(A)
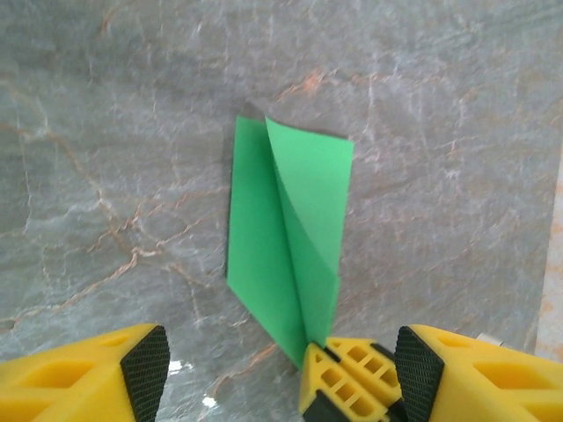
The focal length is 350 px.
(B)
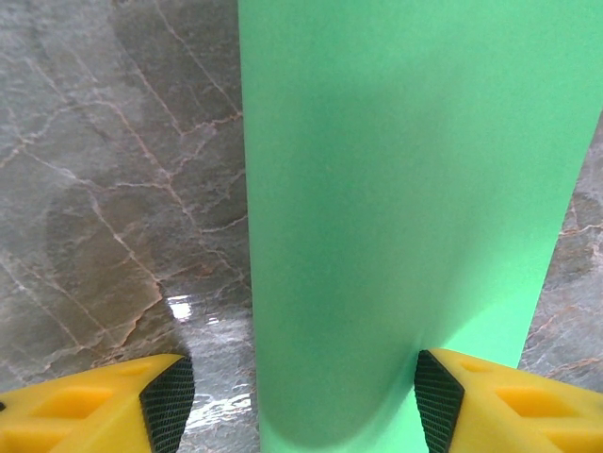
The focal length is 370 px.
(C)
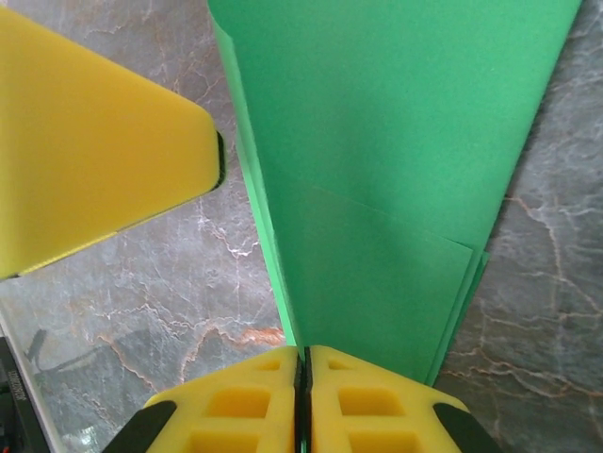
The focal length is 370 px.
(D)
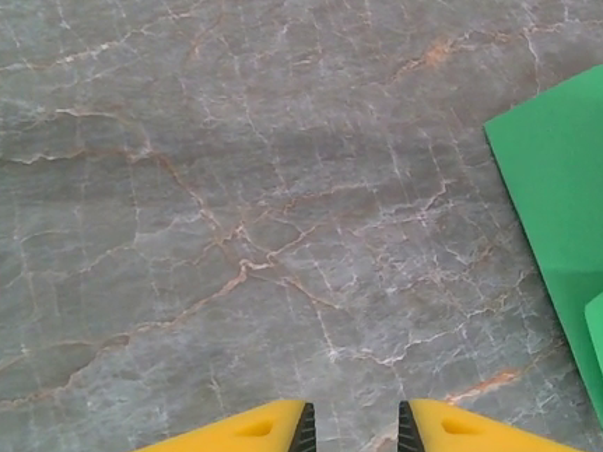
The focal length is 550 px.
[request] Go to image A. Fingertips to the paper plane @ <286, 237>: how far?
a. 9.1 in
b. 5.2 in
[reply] b. 5.2 in
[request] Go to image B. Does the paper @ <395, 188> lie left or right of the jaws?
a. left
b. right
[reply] b. right
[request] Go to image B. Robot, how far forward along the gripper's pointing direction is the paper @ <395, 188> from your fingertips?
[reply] 0.3 in.
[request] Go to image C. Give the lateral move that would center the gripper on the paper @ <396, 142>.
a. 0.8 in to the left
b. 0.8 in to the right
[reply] b. 0.8 in to the right
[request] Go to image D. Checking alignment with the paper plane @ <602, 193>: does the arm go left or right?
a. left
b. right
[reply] b. right
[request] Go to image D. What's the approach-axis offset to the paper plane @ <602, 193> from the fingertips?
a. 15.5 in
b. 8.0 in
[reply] b. 8.0 in
